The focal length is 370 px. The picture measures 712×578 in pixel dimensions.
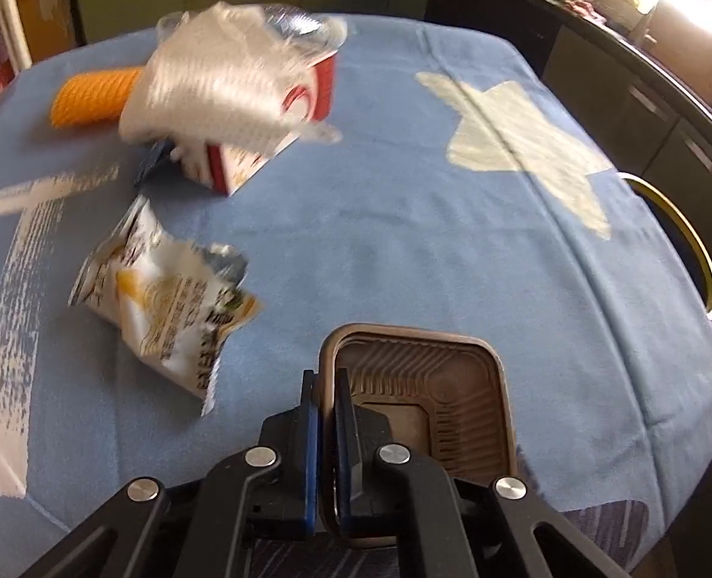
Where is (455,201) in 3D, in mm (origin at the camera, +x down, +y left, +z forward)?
(-52, -60, 215)

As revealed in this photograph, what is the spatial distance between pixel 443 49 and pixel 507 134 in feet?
0.519

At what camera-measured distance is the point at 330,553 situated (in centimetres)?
10.8

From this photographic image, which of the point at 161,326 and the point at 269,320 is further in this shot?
the point at 269,320

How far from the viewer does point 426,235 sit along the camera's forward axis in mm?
195

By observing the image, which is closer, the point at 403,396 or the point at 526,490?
the point at 526,490

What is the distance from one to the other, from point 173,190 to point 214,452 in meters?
0.142

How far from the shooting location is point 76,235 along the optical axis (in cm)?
15.9

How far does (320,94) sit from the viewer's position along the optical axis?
0.215 metres

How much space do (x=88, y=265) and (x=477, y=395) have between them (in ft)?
0.539

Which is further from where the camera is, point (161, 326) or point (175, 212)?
point (175, 212)

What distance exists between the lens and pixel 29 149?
0.622ft

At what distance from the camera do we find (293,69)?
17.3 centimetres

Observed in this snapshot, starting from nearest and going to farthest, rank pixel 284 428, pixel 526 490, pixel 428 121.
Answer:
pixel 526 490 → pixel 284 428 → pixel 428 121

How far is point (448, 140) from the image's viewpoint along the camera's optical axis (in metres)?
0.252

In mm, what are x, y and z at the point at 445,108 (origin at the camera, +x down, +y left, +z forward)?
(-150, -78, 281)

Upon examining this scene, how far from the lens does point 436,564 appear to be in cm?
4.6

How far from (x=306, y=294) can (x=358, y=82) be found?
213 mm

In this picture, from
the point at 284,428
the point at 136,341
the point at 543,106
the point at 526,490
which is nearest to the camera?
the point at 526,490

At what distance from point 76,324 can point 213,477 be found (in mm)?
123

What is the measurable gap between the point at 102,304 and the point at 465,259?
176 millimetres

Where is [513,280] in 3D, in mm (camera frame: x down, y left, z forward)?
(-5, -85, 190)

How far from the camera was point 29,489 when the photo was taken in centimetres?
9.0
